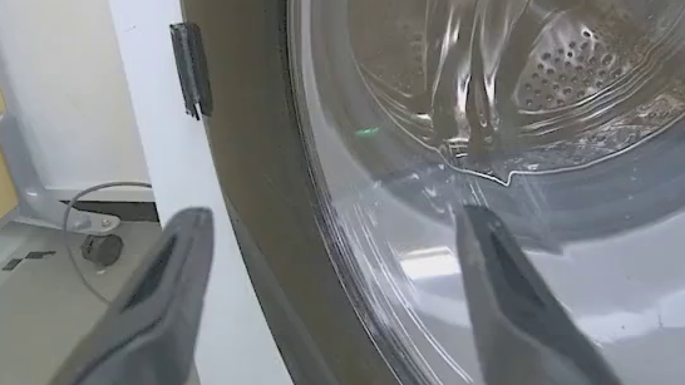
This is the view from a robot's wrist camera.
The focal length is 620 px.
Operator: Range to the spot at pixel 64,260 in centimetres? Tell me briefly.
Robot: Looking through the camera, the spot at pixel 64,260 is about 108.8 centimetres away.
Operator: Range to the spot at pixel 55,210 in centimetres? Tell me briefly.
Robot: Looking through the camera, the spot at pixel 55,210 is about 111.1 centimetres away.
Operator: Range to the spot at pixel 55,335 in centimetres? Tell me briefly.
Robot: Looking through the camera, the spot at pixel 55,335 is about 90.7 centimetres away.
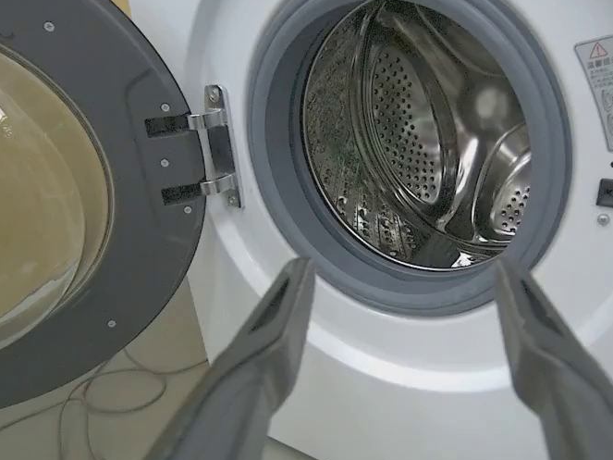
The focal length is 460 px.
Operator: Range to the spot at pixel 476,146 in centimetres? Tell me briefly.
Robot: Looking through the camera, the spot at pixel 476,146 is about 73.3 centimetres away.
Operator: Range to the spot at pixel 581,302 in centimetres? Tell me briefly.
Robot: Looking through the camera, the spot at pixel 581,302 is about 35.0 centimetres away.
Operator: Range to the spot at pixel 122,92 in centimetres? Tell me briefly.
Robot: Looking through the camera, the spot at pixel 122,92 is about 47.4 centimetres away.
